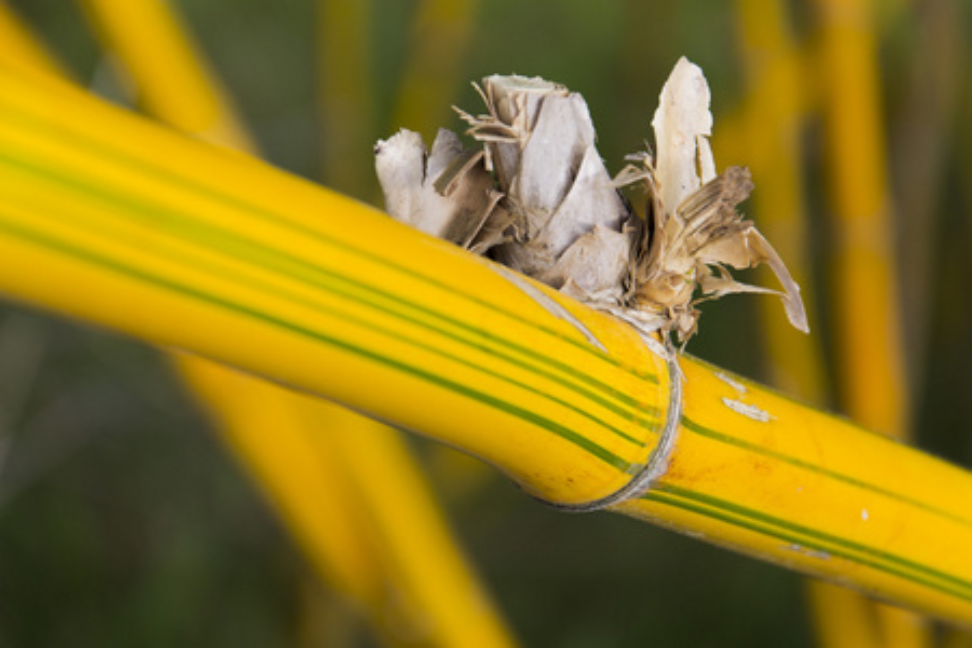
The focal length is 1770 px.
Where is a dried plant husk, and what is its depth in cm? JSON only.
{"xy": [584, 206], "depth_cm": 24.4}
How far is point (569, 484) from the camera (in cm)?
24.2
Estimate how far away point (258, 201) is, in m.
0.202
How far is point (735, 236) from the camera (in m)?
0.247
